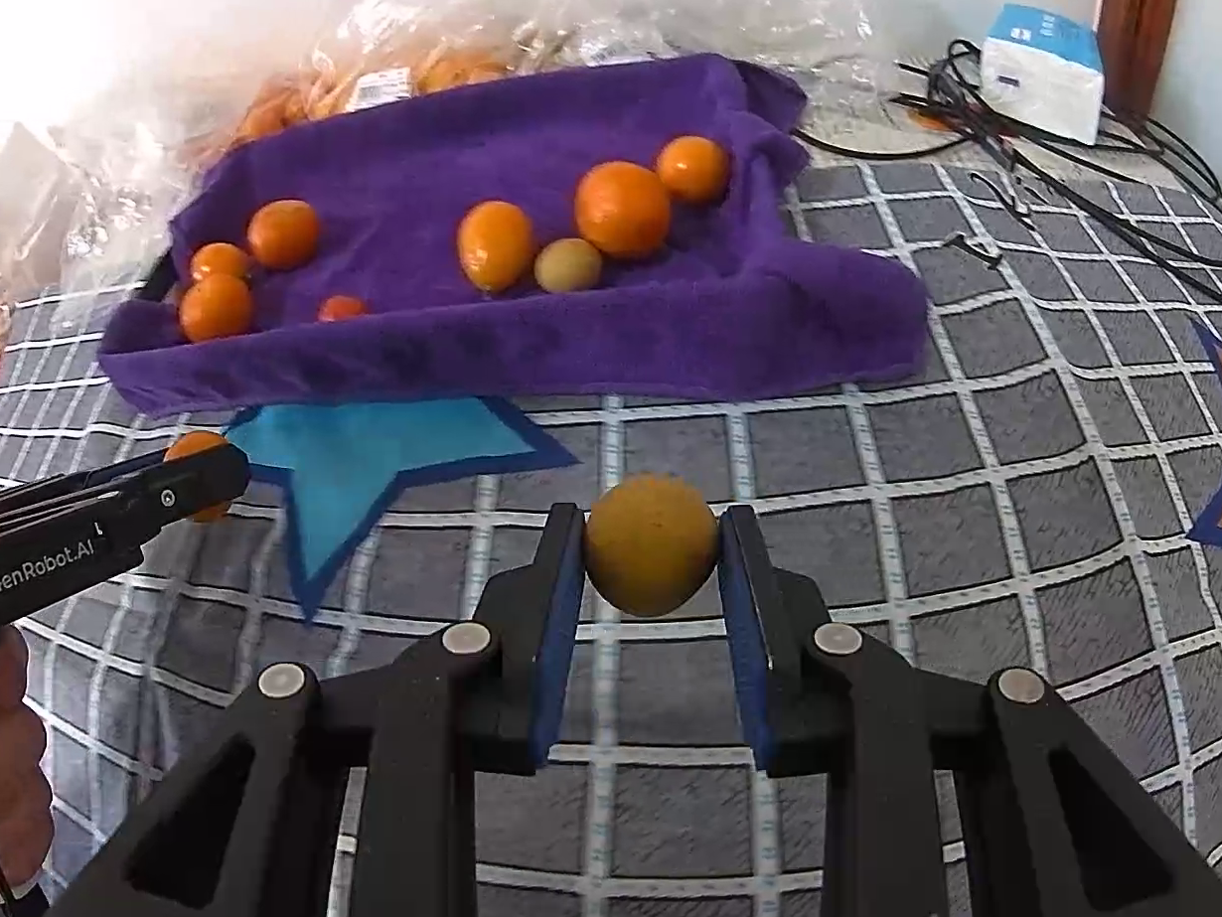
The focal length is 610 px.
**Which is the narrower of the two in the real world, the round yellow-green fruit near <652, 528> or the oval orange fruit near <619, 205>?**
The round yellow-green fruit

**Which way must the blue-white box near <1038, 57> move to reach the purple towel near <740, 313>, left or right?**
Left

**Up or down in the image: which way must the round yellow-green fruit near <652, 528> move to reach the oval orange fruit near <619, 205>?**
Up

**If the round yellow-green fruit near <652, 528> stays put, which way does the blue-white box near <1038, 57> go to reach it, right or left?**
Left

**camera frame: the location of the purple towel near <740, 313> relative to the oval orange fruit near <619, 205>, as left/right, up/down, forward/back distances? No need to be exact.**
Right 4 centimetres; down 5 centimetres; back 4 centimetres

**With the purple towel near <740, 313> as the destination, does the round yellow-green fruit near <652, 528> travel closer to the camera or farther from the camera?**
Farther

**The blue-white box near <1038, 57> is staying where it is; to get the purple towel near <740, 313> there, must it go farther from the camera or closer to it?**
Farther

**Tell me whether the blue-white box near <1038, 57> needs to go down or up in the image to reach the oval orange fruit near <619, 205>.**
Down

